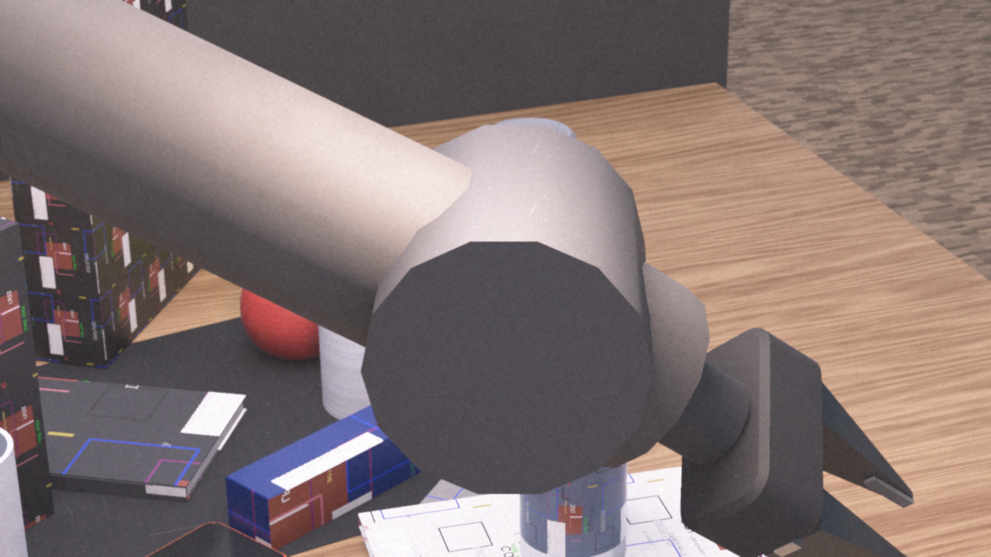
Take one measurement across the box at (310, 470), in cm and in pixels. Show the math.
Real span ~ 5.4 cm
Endpoints: (295, 442), (335, 517)
Span in pixels = sqrt((335 - 295)**2 + (517 - 442)**2) = 85 px
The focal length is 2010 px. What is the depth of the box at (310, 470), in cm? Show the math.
Depth = focal length * real span / span in pixels = 2010 * 5.4 / 85 = 127.7 cm
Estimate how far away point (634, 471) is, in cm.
131.6
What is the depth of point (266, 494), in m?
1.219
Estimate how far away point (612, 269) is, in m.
0.751
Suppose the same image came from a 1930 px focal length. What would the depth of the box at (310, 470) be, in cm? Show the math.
Depth = focal length * real span / span in pixels = 1930 * 5.4 / 85 = 122.6 cm
